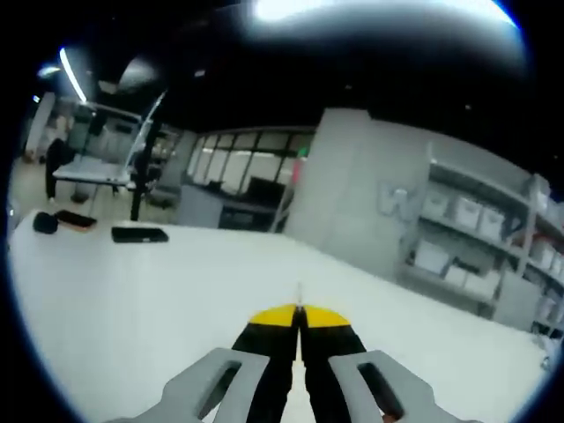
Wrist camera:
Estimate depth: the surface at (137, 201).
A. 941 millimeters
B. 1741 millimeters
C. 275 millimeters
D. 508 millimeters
D
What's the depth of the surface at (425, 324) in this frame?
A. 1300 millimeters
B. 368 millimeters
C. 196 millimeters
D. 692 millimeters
B
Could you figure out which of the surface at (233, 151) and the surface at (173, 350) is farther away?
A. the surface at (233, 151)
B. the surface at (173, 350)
A
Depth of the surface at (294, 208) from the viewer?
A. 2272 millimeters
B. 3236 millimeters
B
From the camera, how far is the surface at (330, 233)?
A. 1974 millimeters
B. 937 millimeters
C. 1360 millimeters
C
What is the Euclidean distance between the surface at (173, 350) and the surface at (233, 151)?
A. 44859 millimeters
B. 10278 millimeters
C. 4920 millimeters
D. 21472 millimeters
C
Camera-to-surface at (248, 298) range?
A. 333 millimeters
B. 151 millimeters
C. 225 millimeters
A
